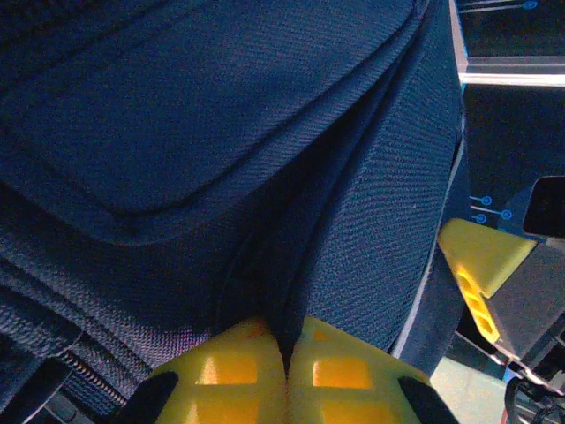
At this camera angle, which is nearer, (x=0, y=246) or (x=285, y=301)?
(x=0, y=246)

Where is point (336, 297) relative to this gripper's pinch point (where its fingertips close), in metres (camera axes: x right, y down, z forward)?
(0.015, -0.008, 0.011)

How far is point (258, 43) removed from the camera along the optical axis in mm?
77

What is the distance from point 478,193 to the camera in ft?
2.238

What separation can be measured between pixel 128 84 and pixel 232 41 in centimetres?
2.4

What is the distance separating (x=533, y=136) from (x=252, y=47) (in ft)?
2.447

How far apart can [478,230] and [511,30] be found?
22.92 inches

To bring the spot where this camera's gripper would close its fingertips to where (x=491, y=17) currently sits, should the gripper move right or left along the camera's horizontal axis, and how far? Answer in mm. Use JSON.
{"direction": "right", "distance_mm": 337}

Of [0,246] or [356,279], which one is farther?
[356,279]

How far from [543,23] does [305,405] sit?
706 millimetres

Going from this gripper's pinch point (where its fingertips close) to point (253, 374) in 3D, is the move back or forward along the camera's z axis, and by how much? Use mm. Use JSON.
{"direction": "back", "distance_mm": 27}

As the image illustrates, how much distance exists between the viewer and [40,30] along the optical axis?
0.053 meters

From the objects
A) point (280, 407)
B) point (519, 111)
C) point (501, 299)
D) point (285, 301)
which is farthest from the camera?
point (519, 111)

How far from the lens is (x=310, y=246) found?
8.5 cm

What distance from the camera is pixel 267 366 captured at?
0.218 ft

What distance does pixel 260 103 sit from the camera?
0.261ft

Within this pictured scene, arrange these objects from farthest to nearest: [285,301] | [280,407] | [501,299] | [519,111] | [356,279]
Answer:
1. [519,111]
2. [501,299]
3. [356,279]
4. [285,301]
5. [280,407]

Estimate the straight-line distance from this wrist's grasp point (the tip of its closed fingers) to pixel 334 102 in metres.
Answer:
0.065

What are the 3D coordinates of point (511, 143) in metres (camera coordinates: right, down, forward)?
(0.443, -0.131, 0.657)

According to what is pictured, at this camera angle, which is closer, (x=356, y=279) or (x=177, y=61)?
(x=177, y=61)

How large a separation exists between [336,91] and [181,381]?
0.256 ft

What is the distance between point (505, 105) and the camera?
667 millimetres

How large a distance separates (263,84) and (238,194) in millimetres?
26

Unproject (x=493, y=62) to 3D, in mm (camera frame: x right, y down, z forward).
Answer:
(407, -288, 657)

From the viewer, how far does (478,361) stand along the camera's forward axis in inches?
25.32

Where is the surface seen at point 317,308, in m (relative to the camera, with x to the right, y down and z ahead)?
(0.010, 0.028, 0.099)

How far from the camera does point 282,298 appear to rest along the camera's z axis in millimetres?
82
